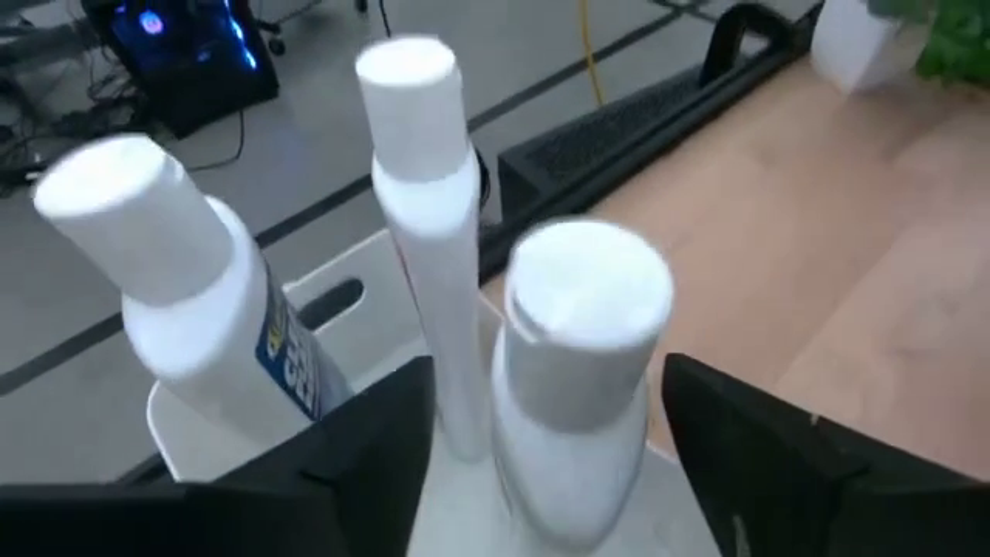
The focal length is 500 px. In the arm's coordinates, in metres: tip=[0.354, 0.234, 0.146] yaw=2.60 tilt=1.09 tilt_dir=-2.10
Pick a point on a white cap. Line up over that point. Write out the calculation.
White cap: at (118, 198)
Where the gripper would land: (545, 371)
Error right in the picture ≈ -0.084 m
Error up in the picture ≈ 0.018 m
Picture right, in the arm's axes = (cos(yaw), sin(yaw)) = (cos(2.60), sin(2.60)) = (-0.857, 0.516)
Picture up, in the arm's axes = (-sin(yaw), cos(yaw)) = (-0.516, -0.857)
Move = error right * picture right + error up * picture up = -0.084 * (-0.857, 0.516) + 0.018 * (-0.516, -0.857) = (0.063, -0.059) m
New position = tip + move = (0.354, 0.234) + (0.063, -0.059) = (0.417, 0.175) m
Distance to move = sqrt(0.063^2 + (-0.059)^2) = 0.086 m
Lined up already (within 0.02 m)? 0.086 >= 0.02, so no
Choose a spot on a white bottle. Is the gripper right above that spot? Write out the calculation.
White bottle: at (221, 341)
Where the gripper would land: (545, 371)
Error right in the picture ≈ -0.074 m
Error up in the picture ≈ 0.008 m
Picture right, in the arm's axes = (cos(yaw), sin(yaw)) = (cos(2.60), sin(2.60)) = (-0.857, 0.516)
Picture up, in the arm's axes = (-sin(yaw), cos(yaw)) = (-0.516, -0.857)
Move = error right * picture right + error up * picture up = -0.074 * (-0.857, 0.516) + 0.008 * (-0.516, -0.857) = (0.059, -0.045) m
New position = tip + move = (0.354, 0.234) + (0.059, -0.045) = (0.413, 0.189) m
Distance to move = sqrt(0.059^2 + (-0.045)^2) = 0.074 m
Lined up (within 0.02 m)? 0.074 >= 0.02, so no
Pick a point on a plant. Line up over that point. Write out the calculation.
Plant: at (953, 61)
Where the gripper would land: (545, 371)
Error right in the picture ≈ 0.302 m
Error up in the picture ≈ 0.287 m
Picture right, in the arm's axes = (cos(yaw), sin(yaw)) = (cos(2.60), sin(2.60)) = (-0.857, 0.516)
Picture up, in the arm's axes = (-sin(yaw), cos(yaw)) = (-0.516, -0.857)
Move = error right * picture right + error up * picture up = 0.302 * (-0.857, 0.516) + 0.287 * (-0.516, -0.857) = (-0.407, -0.090) m
New position = tip + move = (0.354, 0.234) + (-0.407, -0.090) = (-0.053, 0.144) m
Distance to move = sqrt((-0.407)^2 + (-0.090)^2) = 0.417 m
Lined up already (within 0.02 m)? 0.417 >= 0.02, so no
